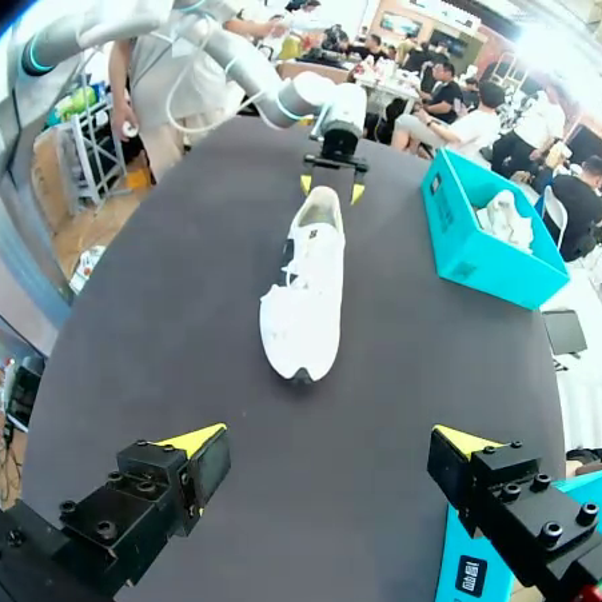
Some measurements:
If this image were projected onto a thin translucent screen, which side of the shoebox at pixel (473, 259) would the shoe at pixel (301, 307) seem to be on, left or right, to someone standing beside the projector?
left
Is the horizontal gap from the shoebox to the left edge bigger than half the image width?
yes
